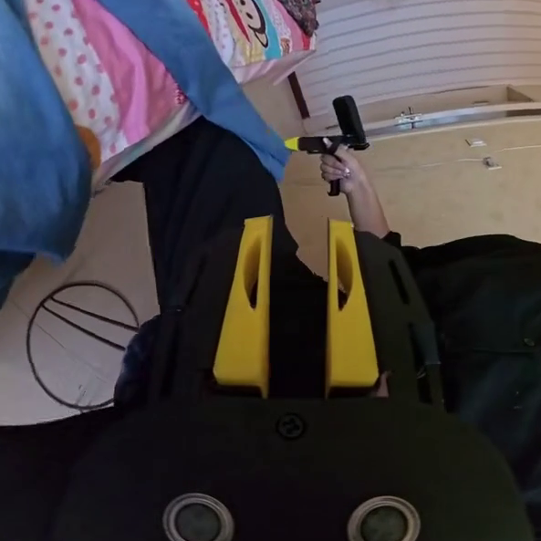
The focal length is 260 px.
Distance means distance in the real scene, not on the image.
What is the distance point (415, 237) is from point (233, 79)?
781mm

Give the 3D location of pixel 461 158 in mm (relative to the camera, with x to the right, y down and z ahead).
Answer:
(945, -530, 964)

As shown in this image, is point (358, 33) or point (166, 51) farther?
point (358, 33)

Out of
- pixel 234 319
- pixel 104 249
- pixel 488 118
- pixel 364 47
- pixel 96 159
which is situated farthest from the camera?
pixel 364 47

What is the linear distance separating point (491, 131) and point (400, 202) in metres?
0.873

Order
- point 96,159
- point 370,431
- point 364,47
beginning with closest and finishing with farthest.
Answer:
point 370,431
point 96,159
point 364,47

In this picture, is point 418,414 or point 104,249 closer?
point 418,414

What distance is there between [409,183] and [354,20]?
1.602 metres

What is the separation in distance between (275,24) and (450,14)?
6.433 feet

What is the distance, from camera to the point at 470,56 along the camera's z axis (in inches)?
46.96

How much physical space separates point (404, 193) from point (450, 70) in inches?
65.32

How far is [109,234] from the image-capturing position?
0.791m

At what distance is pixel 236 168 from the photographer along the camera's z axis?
0.386 metres

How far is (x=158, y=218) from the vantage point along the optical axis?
15.52 inches

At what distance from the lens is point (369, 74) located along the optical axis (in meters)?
1.667

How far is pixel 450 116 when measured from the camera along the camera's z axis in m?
1.220

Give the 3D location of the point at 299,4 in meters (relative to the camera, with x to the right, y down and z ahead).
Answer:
(0.066, -0.874, 0.550)

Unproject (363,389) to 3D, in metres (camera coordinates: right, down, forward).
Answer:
(0.024, 0.033, 0.064)

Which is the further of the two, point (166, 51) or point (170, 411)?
point (166, 51)

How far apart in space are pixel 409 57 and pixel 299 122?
1208mm

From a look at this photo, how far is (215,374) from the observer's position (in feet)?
0.227

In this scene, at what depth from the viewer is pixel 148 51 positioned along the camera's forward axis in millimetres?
197

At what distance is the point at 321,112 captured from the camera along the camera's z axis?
2.155 meters
